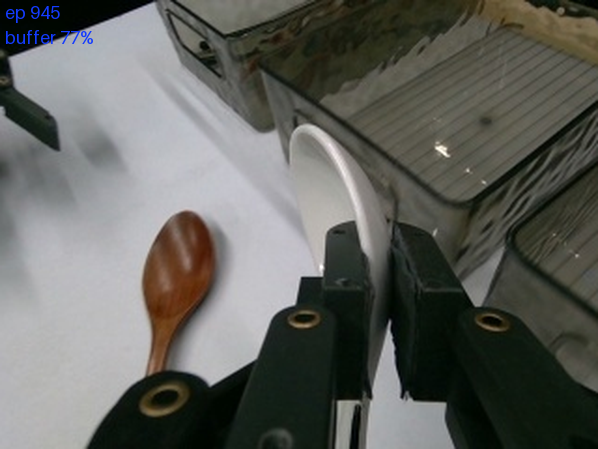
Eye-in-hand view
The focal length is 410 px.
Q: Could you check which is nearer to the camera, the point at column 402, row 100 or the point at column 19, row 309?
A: point at column 19, row 309
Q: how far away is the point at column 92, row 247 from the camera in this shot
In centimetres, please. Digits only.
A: 27.4
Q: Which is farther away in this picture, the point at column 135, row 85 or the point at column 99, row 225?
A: point at column 135, row 85
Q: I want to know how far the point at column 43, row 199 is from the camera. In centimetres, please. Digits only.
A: 31.2
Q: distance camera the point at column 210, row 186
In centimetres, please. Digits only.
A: 28.9
